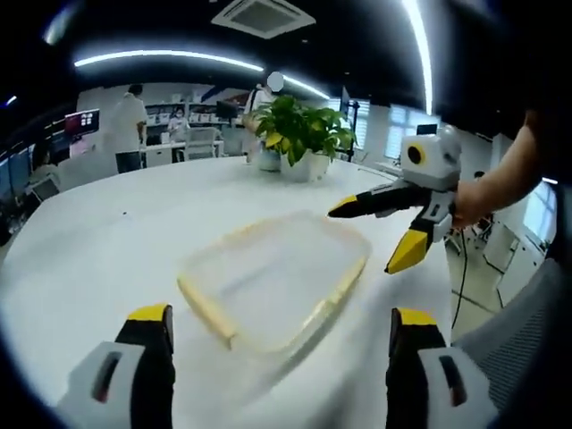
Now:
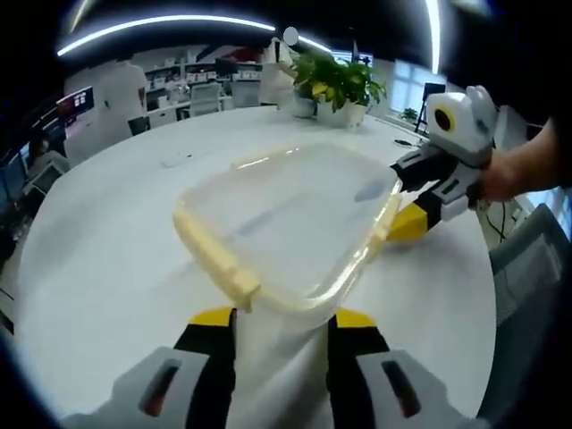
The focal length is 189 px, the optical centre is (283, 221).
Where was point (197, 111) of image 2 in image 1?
[193, 153]
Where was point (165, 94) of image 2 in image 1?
[168, 130]
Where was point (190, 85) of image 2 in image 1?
[191, 125]
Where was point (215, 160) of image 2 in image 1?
[139, 221]
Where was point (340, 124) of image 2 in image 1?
[302, 178]
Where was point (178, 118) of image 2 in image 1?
[173, 158]
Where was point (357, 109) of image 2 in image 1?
[318, 160]
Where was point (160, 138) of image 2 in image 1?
[126, 186]
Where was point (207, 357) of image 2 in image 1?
on the gripper
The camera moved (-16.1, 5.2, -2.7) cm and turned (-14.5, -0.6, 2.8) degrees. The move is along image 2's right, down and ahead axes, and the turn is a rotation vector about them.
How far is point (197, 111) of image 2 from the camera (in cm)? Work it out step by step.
Same point in image 1: (193, 153)
Lens distortion: too large to triangulate
Estimated depth ≈ 218.3 cm
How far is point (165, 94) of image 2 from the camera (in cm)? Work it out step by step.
Same point in image 1: (168, 130)
Lens distortion: too large to triangulate
Estimated depth ≈ 331.6 cm
